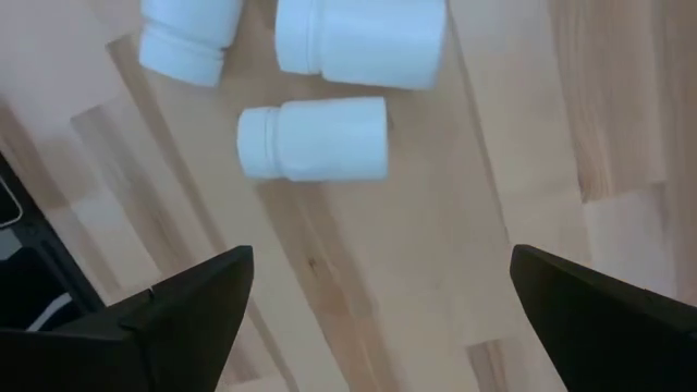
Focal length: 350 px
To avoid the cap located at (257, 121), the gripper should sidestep right.
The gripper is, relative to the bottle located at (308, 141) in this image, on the right.
